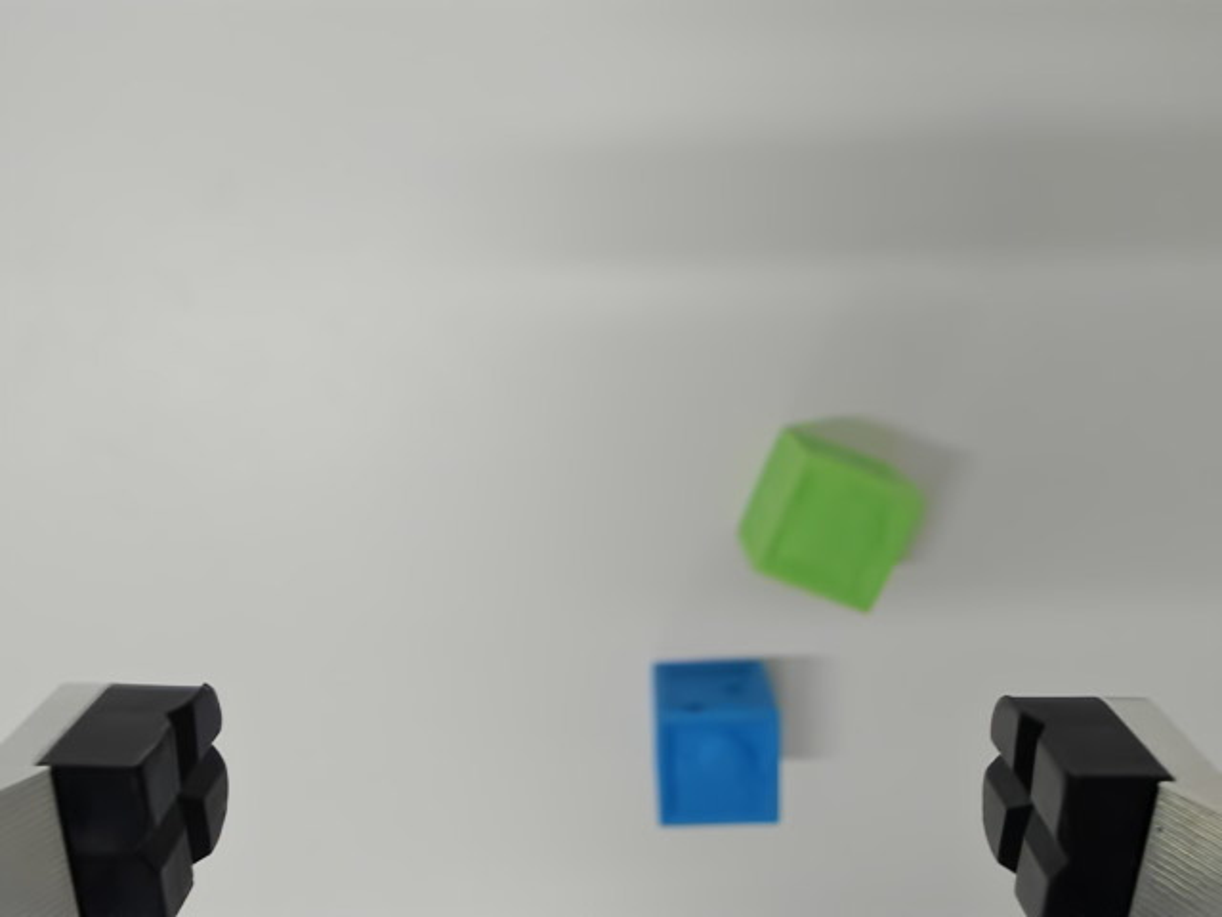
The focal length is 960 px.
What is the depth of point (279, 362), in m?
0.439
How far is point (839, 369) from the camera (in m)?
0.442
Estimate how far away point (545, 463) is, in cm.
44.9
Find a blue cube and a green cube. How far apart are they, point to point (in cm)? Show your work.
Blue cube: pixel (716, 742), depth ≈ 42.7 cm
Green cube: pixel (829, 516), depth ≈ 40.5 cm
Offset in the image plane ≈ 11.0 cm
Depth offset = 42.7 − 40.5 = 2.2 cm
Total distance = √(offset in the image plane² + depth offset²) = √(11.0² + 2.2²) = 11.2 cm
